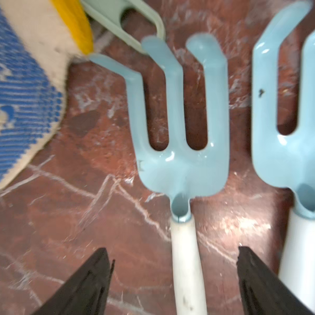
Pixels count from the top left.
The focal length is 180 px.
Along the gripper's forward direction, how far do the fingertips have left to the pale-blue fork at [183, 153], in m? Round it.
0.04 m
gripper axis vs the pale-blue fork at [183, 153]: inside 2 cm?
no
